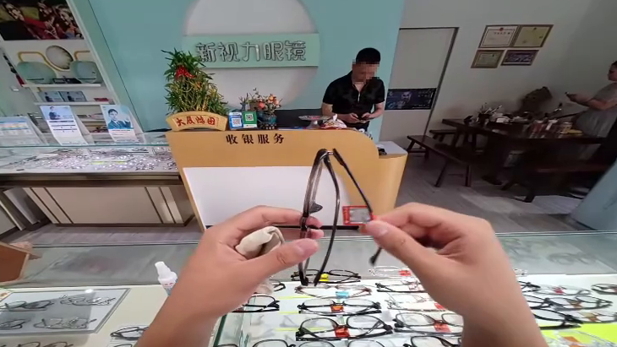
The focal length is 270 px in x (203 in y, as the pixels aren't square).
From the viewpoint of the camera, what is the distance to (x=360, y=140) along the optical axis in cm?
166.5

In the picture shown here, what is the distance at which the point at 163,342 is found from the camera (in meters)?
0.166

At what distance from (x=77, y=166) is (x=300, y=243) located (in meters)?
2.415

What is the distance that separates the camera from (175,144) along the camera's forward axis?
165.2cm

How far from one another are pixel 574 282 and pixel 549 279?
68 mm

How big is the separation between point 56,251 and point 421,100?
15.708 feet

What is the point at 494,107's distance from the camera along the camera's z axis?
3.572m

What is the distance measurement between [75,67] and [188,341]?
10.840ft

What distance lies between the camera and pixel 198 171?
5.442 ft

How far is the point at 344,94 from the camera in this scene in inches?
88.55

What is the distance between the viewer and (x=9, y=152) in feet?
7.768

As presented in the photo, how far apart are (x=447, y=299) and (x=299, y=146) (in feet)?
4.926

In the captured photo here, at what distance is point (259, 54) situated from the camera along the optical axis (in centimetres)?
260.4

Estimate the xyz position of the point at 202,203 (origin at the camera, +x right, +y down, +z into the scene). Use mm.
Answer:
(-713, 265, 1757)

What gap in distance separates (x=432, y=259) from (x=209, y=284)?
15.9 cm

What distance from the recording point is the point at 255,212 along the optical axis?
0.212 meters

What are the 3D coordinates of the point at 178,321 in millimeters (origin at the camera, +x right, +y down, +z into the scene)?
(-95, 140, 166)

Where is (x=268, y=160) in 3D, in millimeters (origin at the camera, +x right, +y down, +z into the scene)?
(-244, -96, 1672)
